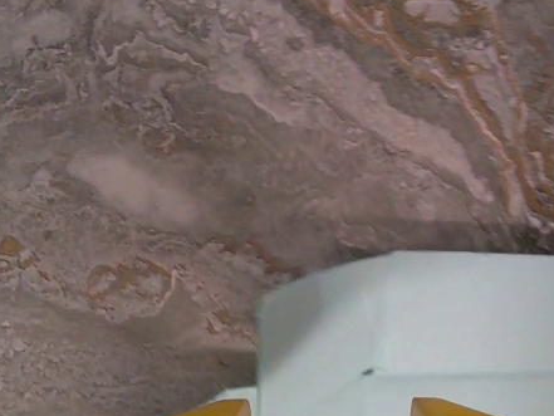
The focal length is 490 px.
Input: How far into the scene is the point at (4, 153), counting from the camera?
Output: 12.9 cm
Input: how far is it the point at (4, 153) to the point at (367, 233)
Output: 9.6 cm
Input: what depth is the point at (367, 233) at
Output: 14.1 cm
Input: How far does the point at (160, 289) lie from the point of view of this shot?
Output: 13.3 cm
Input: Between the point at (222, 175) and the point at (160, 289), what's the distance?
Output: 3.5 cm
